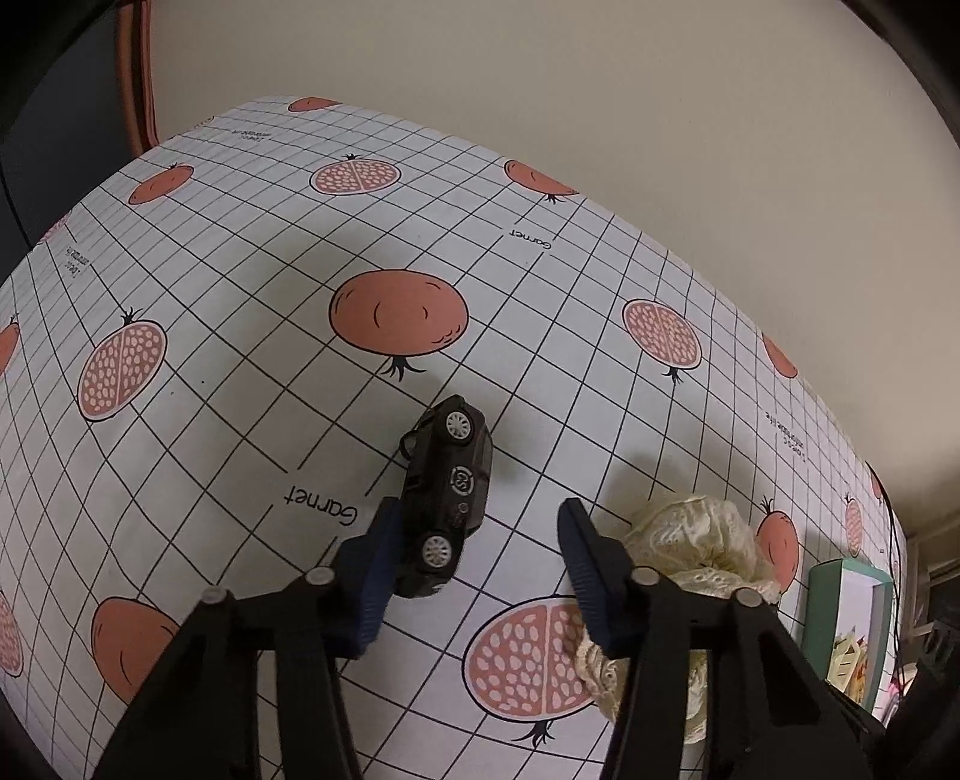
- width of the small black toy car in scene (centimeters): 2.9
